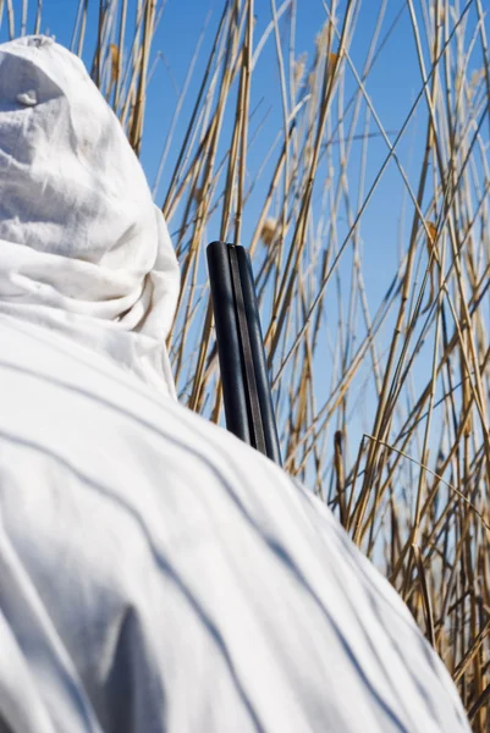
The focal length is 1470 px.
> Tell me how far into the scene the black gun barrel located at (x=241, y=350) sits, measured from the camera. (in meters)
1.696 meters from the camera.
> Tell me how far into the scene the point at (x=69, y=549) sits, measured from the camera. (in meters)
1.130 meters from the camera.
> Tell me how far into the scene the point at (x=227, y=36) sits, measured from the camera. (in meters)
2.190 meters from the camera.
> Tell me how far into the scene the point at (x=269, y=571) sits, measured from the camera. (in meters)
1.195 meters from the camera.
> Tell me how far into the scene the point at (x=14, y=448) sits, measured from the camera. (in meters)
1.153 meters from the camera.
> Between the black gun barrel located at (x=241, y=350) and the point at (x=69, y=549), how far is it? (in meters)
approx 0.603 meters
